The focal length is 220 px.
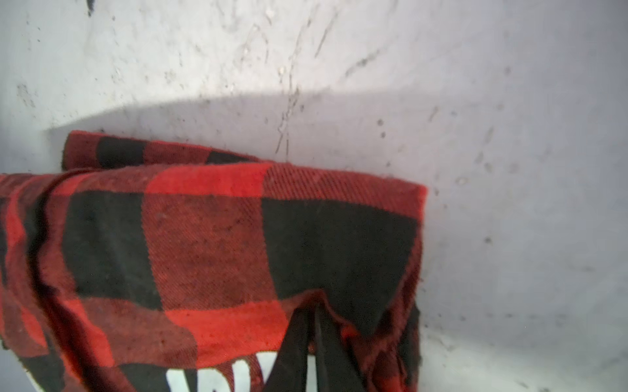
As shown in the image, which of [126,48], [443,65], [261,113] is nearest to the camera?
[443,65]

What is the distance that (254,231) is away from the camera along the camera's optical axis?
0.081 m

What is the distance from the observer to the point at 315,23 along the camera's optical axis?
71 mm

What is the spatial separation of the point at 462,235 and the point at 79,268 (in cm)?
16.6

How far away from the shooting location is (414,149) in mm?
69

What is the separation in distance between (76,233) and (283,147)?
0.342ft

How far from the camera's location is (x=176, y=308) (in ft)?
0.325

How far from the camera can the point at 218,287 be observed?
0.091 metres

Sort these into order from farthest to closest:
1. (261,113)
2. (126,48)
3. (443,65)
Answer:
(126,48), (261,113), (443,65)

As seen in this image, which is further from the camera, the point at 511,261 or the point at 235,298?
the point at 235,298

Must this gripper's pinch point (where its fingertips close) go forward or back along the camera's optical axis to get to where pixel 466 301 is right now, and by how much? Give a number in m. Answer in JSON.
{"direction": "back", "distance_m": 0.020}

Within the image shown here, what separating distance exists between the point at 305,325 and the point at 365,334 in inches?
0.85

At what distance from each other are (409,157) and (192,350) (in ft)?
0.452

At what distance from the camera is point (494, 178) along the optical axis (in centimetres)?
6.3

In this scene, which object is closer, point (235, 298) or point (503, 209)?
point (503, 209)

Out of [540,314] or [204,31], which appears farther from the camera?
[204,31]

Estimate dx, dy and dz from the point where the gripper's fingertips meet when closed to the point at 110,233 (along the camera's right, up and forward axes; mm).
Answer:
(-85, 33, 0)

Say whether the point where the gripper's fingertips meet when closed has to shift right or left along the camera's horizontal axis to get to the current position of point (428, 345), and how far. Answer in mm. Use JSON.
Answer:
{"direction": "right", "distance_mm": 46}

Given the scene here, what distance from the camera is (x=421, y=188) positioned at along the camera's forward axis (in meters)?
0.071

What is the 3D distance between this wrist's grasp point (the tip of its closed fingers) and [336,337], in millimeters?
24

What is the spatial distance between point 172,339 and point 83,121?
0.138m

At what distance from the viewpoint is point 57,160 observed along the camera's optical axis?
0.547 feet

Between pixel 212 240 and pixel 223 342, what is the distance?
0.058m

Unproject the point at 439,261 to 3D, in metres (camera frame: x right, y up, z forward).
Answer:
(0.043, -0.022, 0.075)

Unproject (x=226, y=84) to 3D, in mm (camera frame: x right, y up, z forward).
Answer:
(-35, 41, 91)

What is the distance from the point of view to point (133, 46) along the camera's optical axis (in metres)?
0.106

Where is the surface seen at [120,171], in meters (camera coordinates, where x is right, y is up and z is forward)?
(-0.083, 0.008, 0.095)
